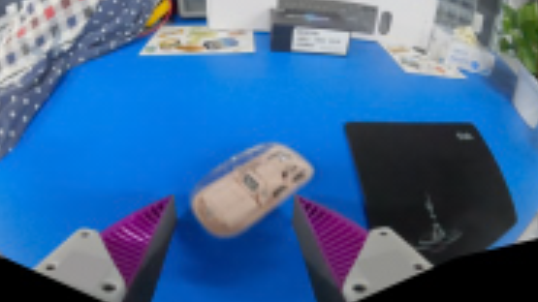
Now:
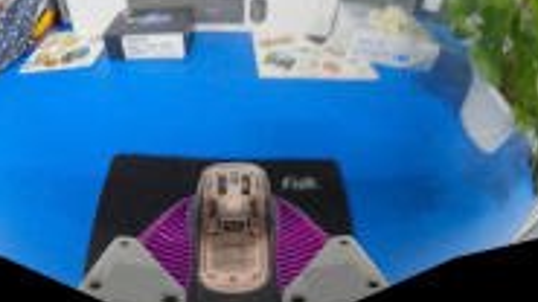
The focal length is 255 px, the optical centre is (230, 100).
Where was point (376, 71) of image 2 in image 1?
[463, 74]
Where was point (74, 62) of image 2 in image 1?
[224, 49]
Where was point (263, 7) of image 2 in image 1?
[388, 21]
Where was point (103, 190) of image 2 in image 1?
[351, 153]
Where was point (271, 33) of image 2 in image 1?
[392, 43]
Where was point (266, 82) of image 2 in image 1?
[412, 76]
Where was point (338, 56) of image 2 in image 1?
[440, 63]
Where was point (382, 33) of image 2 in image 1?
[466, 45]
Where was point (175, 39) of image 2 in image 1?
[343, 36]
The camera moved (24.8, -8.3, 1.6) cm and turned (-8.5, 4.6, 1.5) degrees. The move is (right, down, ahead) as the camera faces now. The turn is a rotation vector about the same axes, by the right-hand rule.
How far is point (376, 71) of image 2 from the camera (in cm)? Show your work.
Same point in image 1: (463, 74)
Lens distortion: too large to triangulate
Depth by eye ≈ 40.8 cm
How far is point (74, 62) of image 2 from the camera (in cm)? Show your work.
Same point in image 1: (224, 49)
Lens distortion: too large to triangulate
Depth by eye ≈ 41.3 cm
